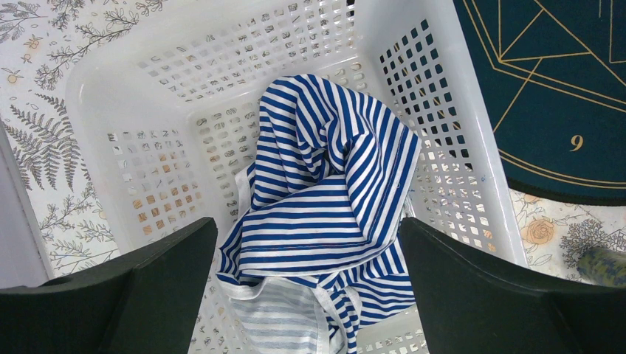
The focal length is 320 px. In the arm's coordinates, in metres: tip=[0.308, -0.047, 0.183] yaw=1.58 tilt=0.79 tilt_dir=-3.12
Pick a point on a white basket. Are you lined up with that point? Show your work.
White basket: at (166, 88)
Where the gripper would land if lowered vertically: (313, 190)
Gap right in the image ~ -0.124 m
Gap up in the image ~ 0.086 m
Image right, in the arm's axes = (cos(yaw), sin(yaw)) = (cos(1.58), sin(1.58)) = (-0.009, 1.000)
Image up, in the arm's axes = (-sin(yaw), cos(yaw)) = (-1.000, -0.009)
Move = gap right * image right + gap up * image up = -0.124 * (-0.009, 1.000) + 0.086 * (-1.000, -0.009) = (-0.085, -0.125) m
New position = tip + move = (0.308, -0.047) + (-0.085, -0.125) = (0.223, -0.172) m
Distance to move = sqrt((-0.085)**2 + (-0.125)**2) = 0.151 m
Lined up (within 0.02 m)? 0.151 >= 0.02, so no
